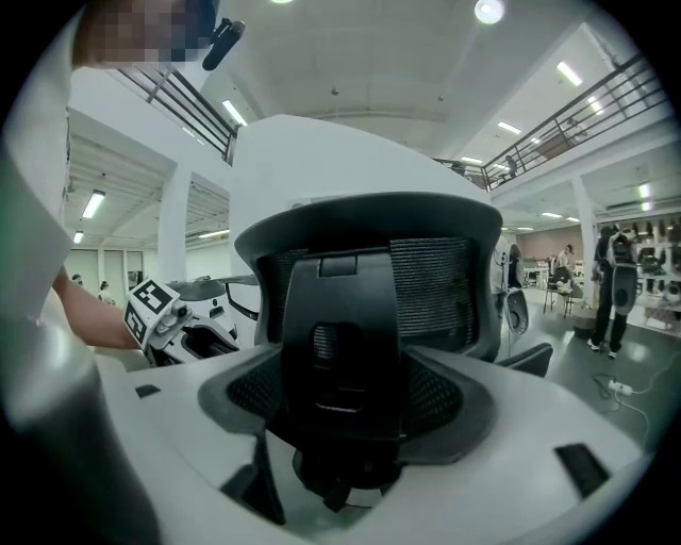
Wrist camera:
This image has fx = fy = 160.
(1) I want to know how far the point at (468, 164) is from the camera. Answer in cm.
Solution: 364.4 cm
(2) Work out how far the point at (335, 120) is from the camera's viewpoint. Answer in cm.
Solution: 377.0 cm
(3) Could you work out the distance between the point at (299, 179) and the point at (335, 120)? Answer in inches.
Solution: 147.8 in
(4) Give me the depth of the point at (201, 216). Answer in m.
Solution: 3.134 m
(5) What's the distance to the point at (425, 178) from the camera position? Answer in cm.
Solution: 191.6 cm
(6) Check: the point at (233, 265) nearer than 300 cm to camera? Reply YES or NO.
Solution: YES
